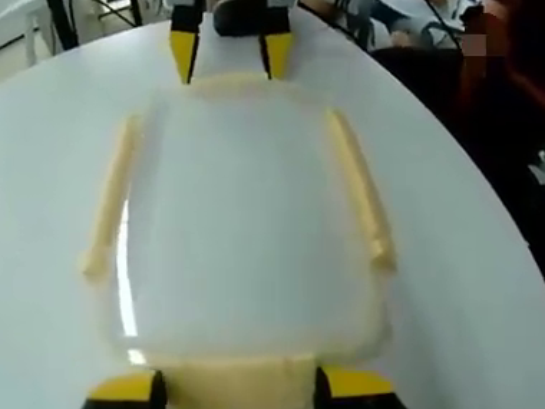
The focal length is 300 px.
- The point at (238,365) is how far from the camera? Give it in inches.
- From the lens, the point at (238,365) is about 4.3 in away.
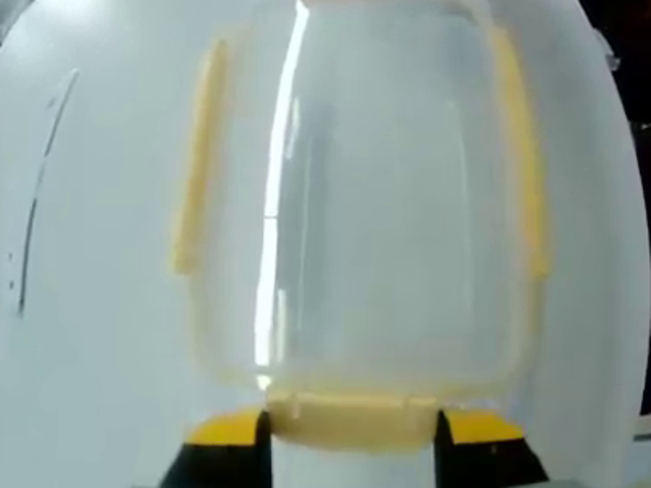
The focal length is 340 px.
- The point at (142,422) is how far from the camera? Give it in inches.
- From the lens, the point at (142,422) is about 8.2 in away.
